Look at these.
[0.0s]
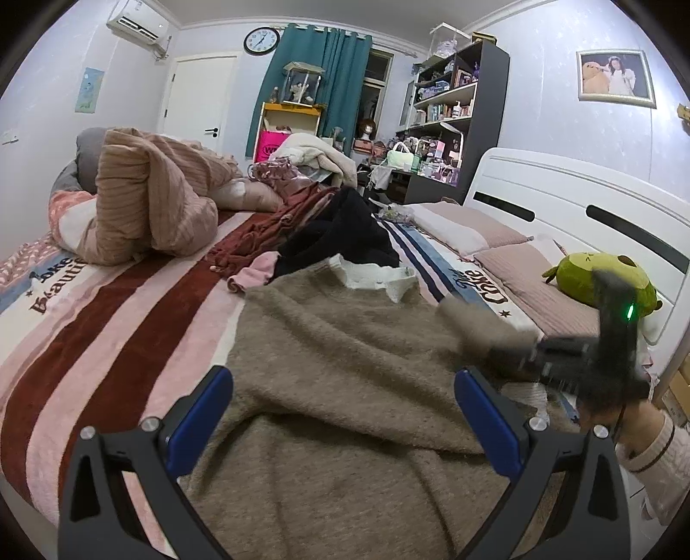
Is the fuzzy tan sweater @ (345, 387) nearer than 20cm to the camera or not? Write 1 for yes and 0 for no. 0
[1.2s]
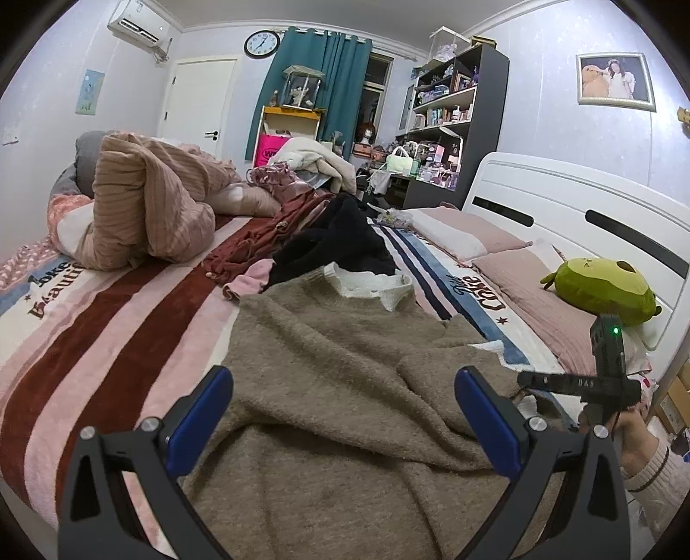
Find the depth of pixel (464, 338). approx. 38.1cm
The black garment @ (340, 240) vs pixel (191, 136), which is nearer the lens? the black garment @ (340, 240)
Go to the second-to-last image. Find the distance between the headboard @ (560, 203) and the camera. approx. 83.0cm
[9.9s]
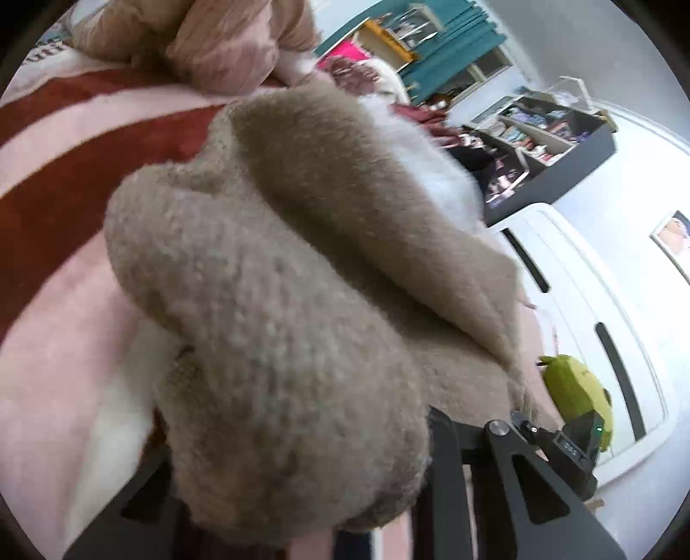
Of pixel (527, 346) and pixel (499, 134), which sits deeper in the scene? pixel (499, 134)
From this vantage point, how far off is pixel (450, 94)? approx. 211.5cm
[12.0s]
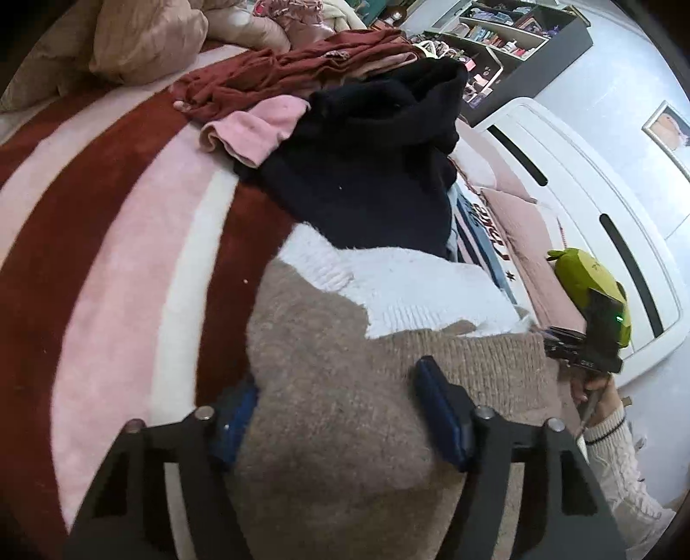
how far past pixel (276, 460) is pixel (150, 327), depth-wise approx. 3.1cm
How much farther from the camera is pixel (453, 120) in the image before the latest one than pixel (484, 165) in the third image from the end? 91.0cm
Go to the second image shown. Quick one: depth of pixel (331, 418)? approx. 21.3cm
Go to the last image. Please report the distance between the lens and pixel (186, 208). approx. 15.1cm
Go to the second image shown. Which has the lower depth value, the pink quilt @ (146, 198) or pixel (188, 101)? the pink quilt @ (146, 198)
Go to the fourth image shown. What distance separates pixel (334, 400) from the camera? approx. 9.4cm
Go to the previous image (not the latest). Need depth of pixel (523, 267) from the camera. approx. 111.2cm
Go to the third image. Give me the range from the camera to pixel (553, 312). approx. 87.5cm
